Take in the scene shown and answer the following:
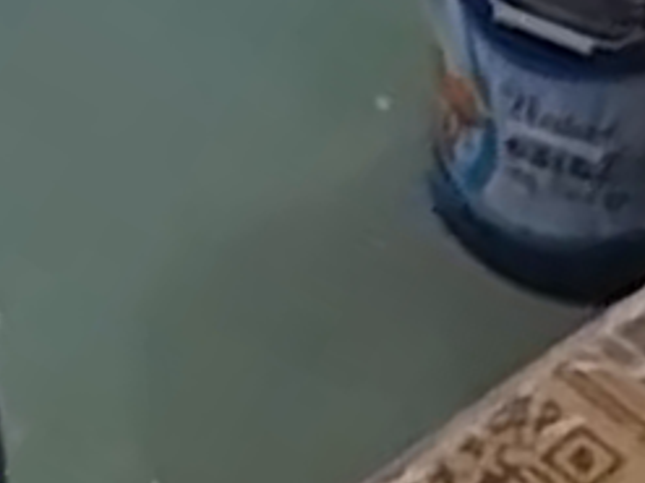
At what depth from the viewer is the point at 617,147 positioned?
4.374ft

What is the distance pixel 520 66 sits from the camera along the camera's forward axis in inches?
52.49

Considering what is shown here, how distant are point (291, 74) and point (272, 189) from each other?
3.96 inches

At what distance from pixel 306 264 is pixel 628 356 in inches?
51.02

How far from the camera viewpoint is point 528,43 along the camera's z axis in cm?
132.0

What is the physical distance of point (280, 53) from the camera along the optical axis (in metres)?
1.802

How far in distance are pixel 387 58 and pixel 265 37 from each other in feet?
0.506

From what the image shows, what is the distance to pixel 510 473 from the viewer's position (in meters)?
0.443

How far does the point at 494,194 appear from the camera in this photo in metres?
1.435

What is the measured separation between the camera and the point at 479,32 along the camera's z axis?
1.348m

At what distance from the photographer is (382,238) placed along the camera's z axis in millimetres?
1702

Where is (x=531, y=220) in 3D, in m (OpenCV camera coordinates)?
(0.146, -0.014, 1.433)

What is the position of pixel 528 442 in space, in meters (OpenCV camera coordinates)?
(0.045, 0.044, 0.449)

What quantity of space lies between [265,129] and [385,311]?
0.663 ft

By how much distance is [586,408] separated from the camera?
454 millimetres

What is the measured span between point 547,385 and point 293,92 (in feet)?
4.363

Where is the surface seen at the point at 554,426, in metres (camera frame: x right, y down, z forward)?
(0.051, 0.041, 0.451)
